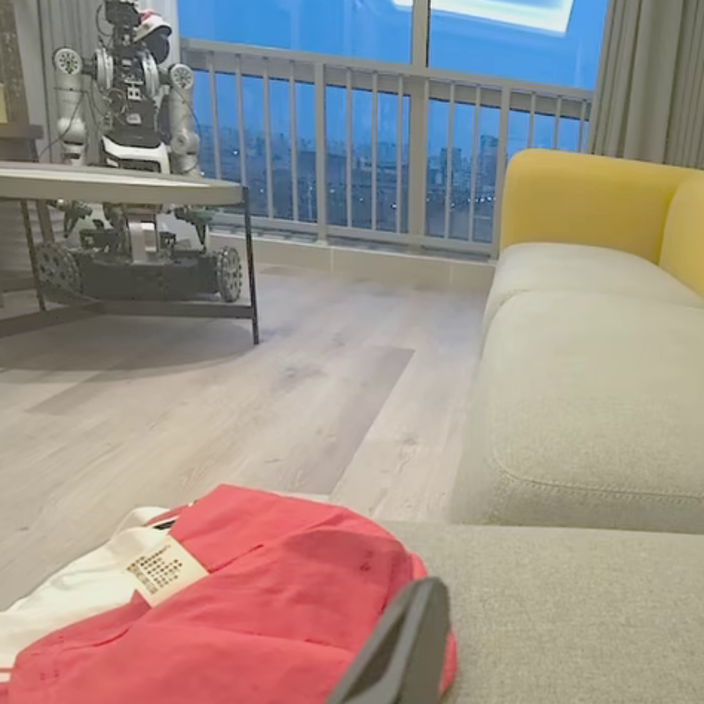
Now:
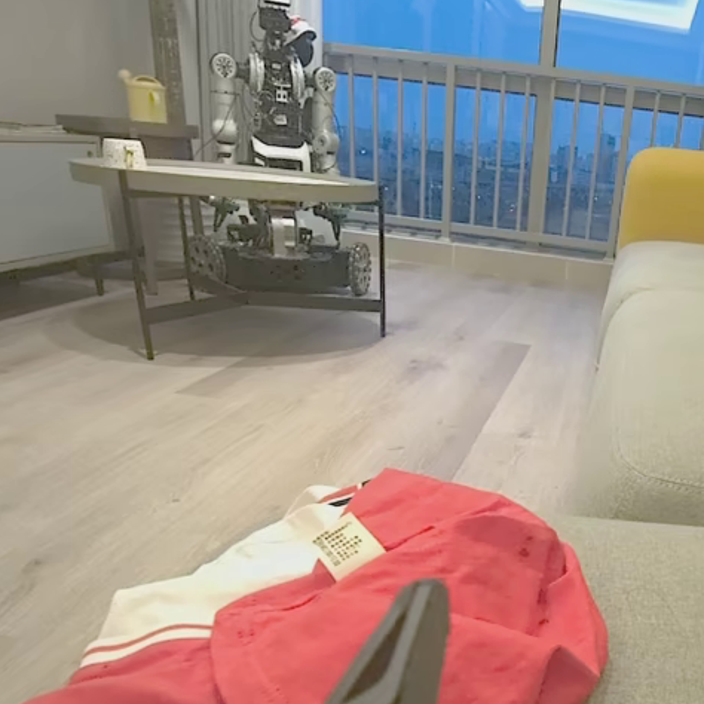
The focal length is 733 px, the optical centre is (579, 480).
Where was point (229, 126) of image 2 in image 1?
[77, 126]
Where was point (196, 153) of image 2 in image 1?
[41, 155]
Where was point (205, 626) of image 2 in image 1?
[5, 668]
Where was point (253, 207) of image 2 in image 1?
[107, 211]
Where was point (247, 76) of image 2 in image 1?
[94, 72]
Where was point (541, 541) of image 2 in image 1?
[383, 554]
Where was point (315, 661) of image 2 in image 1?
[118, 701]
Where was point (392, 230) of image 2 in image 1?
[265, 234]
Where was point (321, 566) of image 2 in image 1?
[138, 595]
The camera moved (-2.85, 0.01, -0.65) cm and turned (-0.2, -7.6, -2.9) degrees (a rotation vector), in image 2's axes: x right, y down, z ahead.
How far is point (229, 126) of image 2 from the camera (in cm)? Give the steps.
In image 1: (77, 126)
Lens distortion: too large to triangulate
Depth: about 238.5 cm
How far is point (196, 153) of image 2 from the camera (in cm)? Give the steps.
In image 1: (41, 155)
Lens distortion: too large to triangulate
Depth: about 266.6 cm
